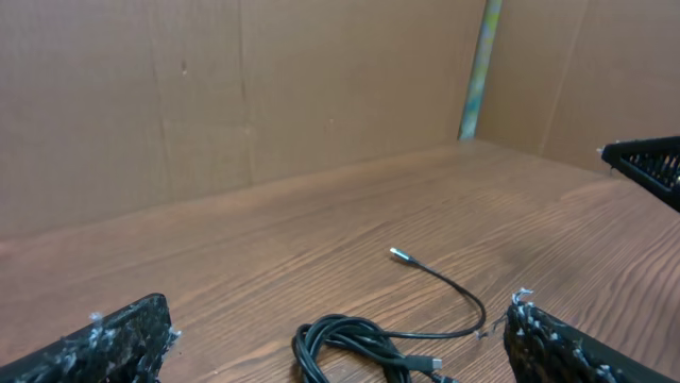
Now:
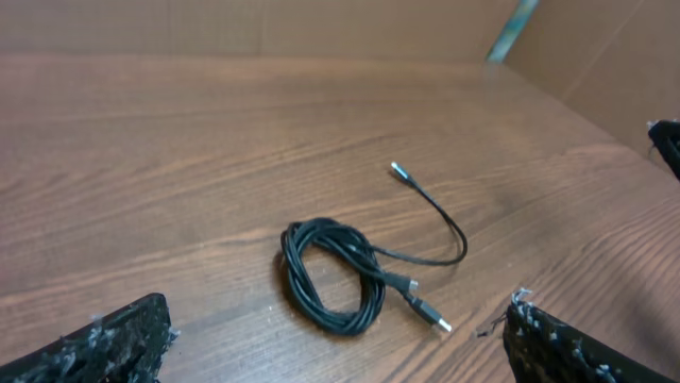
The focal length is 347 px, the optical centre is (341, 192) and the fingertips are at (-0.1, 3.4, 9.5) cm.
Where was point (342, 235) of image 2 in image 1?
[353, 328]
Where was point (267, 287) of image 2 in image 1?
out of view
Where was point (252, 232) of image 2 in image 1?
[265, 347]
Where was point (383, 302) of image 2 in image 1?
out of view
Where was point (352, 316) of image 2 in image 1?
out of view
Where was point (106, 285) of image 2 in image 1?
out of view
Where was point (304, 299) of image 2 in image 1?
out of view
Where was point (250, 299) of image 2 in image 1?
out of view
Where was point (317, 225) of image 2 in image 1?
[326, 323]
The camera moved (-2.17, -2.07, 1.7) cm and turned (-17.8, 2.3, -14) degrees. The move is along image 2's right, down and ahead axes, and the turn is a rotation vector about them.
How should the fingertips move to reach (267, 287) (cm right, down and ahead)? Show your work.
Same point in image 1: out of view, so can't triangulate
Depth by eye ≈ 30.8 cm
Right of the camera = (x - centre x) · depth / focal length = (267 - 341) · 30.8 / 347 = -6.6 cm
Down from the camera = (y - centre y) · depth / focal length = (287 - 192) · 30.8 / 347 = 8.4 cm
From the fingertips = (right, down, depth) - fingertips = (-6.6, 8.4, 30.8) - (-0.1, 3.4, 9.5) = (-6.5, 5.0, 21.3) cm
Would closing now pinch that exact spot? no
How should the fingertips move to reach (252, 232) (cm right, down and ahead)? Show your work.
Same point in image 1: (265, 347)
Lens distortion: small
With the camera's turn undone = (265, 347) rotated by (17.8, -2.3, 14) degrees = (236, 210)
Disparity in y = 210 - 232 = -22 px
Pixels from centre = 210 - 192 = 18 px
Depth = (focal length · move down - pixels from centre · move ahead) / disparity = (347 · (-2.07) - 18 · 1.7) / (-22) = (-718.29 - 30.6) / (-22) = -748.89 / (-22) = 34.0 cm
Right of the camera = (x - centre x) · depth / focal length = (252 - 341) · 34.0 / 347 = -8.7 cm
Down from the camera = (y - centre y) · depth / focal length = (232 - 192) · 34.0 / 347 = 3.9 cm
From the fingertips = (right, down, depth) - fingertips = (-8.7, 3.9, 34.0) - (-0.1, 3.4, 9.5) = (-8.6, 0.5, 24.5) cm
Would closing now pinch that exact spot? no
